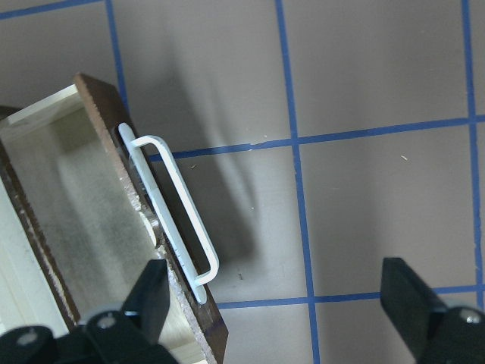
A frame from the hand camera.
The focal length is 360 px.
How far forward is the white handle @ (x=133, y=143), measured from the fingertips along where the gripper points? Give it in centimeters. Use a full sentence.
For the fingertips to be even with the white handle @ (x=133, y=143), the arm must advance 20.5 cm.
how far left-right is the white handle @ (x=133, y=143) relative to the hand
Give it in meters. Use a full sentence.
Measured left/right from the fingertips, the white handle @ (x=133, y=143) sits 0.131 m left.
